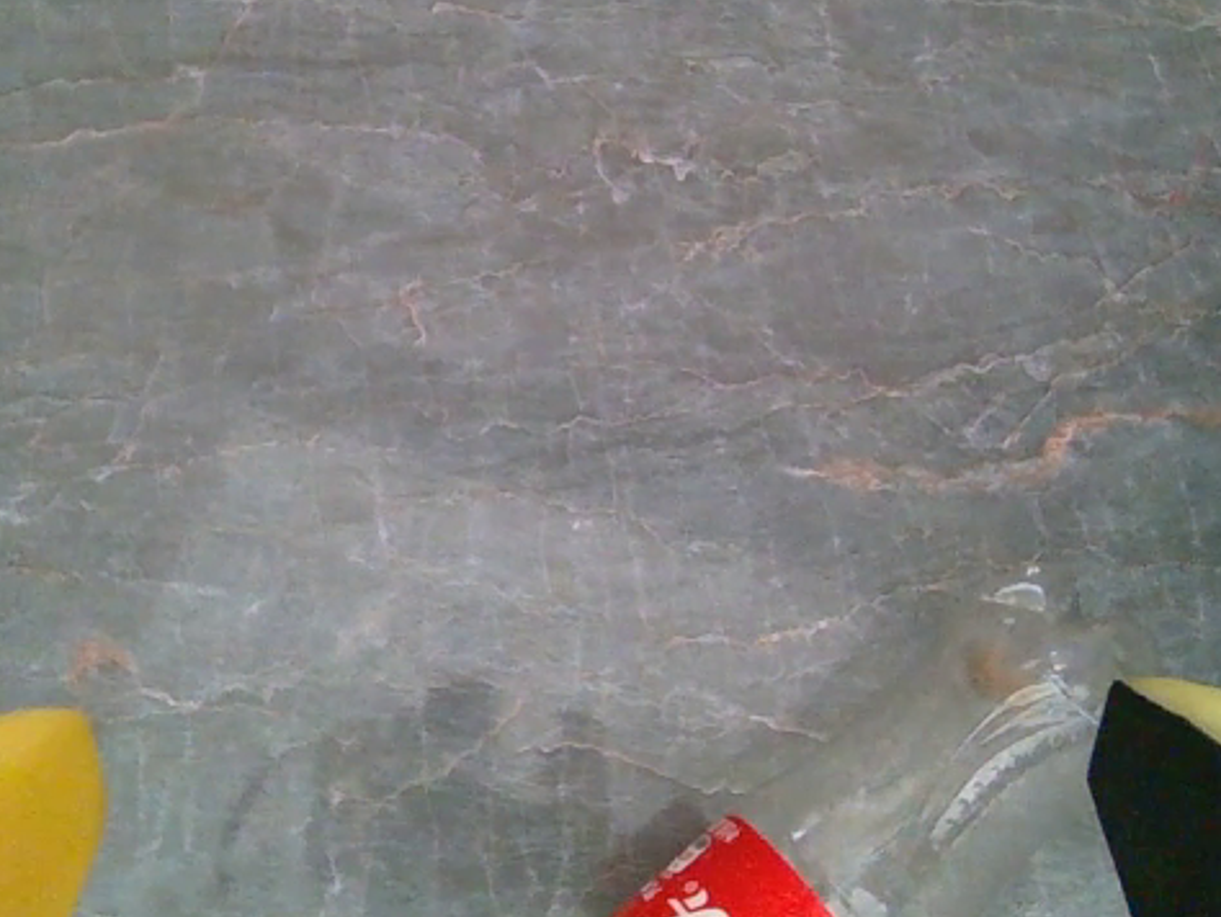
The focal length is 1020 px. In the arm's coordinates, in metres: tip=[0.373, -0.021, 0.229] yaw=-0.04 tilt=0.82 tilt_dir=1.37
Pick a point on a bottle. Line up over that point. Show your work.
Bottle: pixel (851, 871)
Spot straight below the gripper: (474, 736)
Gap right in the picture ≈ 0.111 m
Gap up in the picture ≈ -0.039 m
Picture right, in the arm's axes = (cos(yaw), sin(yaw)) = (cos(-0.04), sin(-0.04)) = (0.999, -0.040)
Picture up, in the arm's axes = (-sin(yaw), cos(yaw)) = (0.040, 0.999)
Move = gap right × picture right + gap up × picture up = 0.111 × (0.999, -0.040) + (-0.039) × (0.040, 0.999) = (0.109, -0.043) m
Goal = tip + move = (0.373, -0.021) + (0.109, -0.043) = (0.482, -0.064) m
Length of the move = √(0.109² + (-0.043)²) = 0.117 m
Lined up before the move (within 0.02 m)? 0.117 ≥ 0.02, so no
